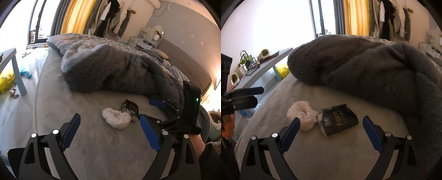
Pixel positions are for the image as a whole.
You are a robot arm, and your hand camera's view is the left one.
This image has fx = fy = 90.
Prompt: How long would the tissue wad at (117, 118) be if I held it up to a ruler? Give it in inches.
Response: Around 2.8 inches.

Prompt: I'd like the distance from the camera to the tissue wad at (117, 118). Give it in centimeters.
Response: Around 18.8 centimeters.

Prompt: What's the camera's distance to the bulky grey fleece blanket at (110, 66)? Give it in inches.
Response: Around 8.3 inches.

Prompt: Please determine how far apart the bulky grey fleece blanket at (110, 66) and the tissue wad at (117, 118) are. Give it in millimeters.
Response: Around 128 millimeters.

